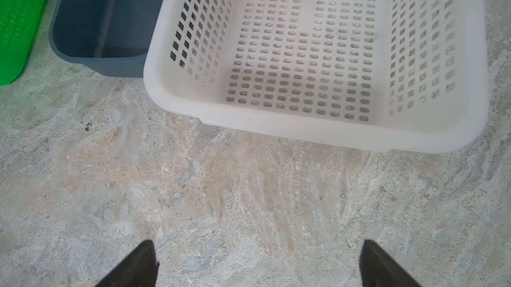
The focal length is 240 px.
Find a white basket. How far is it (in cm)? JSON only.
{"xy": [330, 127], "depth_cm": 17.7}
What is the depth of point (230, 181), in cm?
28.1
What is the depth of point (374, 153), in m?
0.268
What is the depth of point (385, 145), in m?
0.170
